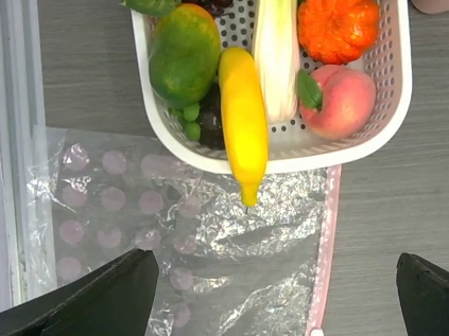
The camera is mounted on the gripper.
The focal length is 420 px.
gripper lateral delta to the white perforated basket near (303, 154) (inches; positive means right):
1
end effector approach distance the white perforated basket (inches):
8
